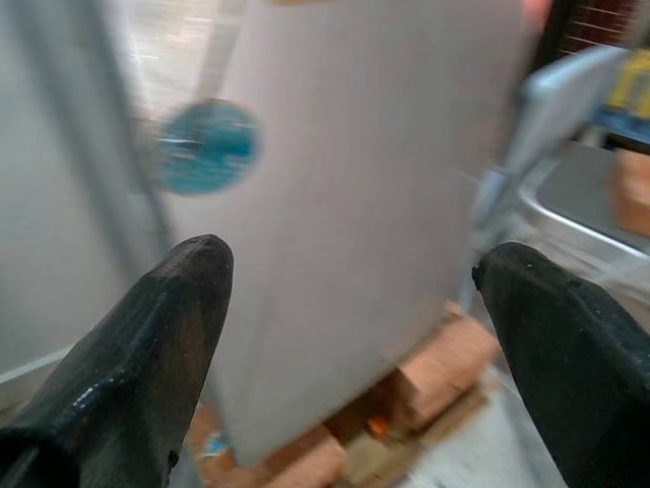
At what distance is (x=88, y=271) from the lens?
844mm

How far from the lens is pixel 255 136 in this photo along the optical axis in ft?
0.954

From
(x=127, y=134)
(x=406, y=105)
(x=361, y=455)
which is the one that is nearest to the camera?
(x=127, y=134)

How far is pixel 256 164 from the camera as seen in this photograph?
0.998 ft

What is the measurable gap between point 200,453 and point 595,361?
2.274 feet

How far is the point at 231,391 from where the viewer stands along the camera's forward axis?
0.455 meters

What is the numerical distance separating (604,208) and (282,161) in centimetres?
74.6

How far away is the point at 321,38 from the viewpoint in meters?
0.281

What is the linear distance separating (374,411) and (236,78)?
2.543ft

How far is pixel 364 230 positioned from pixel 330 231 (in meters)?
0.052

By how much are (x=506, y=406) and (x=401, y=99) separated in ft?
2.607

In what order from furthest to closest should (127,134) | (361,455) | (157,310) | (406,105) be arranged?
(361,455) > (406,105) > (127,134) > (157,310)

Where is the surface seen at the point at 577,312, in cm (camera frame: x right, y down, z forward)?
(4.2, 1.2, 6.9)

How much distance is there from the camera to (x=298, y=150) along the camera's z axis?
1.060 ft

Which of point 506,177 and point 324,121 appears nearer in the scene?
point 324,121

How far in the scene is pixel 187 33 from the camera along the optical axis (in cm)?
22.7

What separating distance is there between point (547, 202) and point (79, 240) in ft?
3.011

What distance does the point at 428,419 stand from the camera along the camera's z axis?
0.792 meters

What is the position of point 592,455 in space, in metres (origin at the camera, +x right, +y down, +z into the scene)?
(0.043, 0.034, 0.066)

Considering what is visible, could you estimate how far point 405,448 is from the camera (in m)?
0.802

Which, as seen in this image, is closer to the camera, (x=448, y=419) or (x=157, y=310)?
(x=157, y=310)

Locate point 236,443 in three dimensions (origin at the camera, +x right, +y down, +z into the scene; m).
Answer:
(-0.113, 0.265, 0.534)

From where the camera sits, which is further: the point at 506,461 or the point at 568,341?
the point at 506,461
